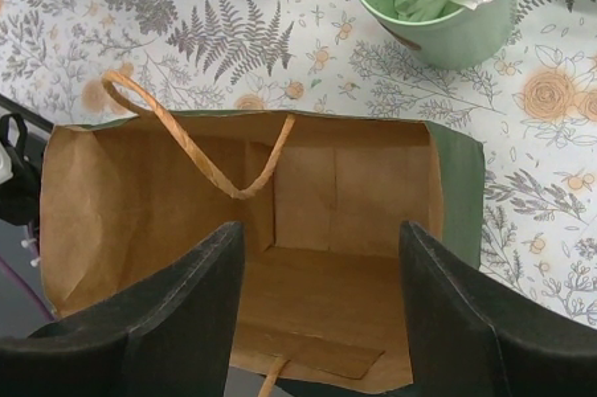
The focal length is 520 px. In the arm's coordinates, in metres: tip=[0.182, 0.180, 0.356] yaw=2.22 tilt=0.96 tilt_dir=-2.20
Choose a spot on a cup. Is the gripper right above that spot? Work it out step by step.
Cup: pixel (454, 41)
Where the gripper would land: (467, 199)
Gap right in the picture ≈ 0.005 m, ignoring height (the point only appears left of the landing spot because of the viewpoint)
Gap up in the picture ≈ 0.116 m
Picture right, in the arm's axes = (cos(yaw), sin(yaw)) = (cos(2.22), sin(2.22)) = (-0.605, 0.797)
Picture up, in the arm's axes = (-sin(yaw), cos(yaw)) = (-0.797, -0.605)
Move = gap right × picture right + gap up × picture up = 0.005 × (-0.605, 0.797) + 0.116 × (-0.797, -0.605) = (-0.095, -0.066) m
New position = tip + move = (0.182, 0.180) + (-0.095, -0.066) = (0.087, 0.114) m
Length of the move = √((-0.095)² + (-0.066)²) = 0.116 m
Lined up (within 0.02 m)? 0.116 ≥ 0.02, so no
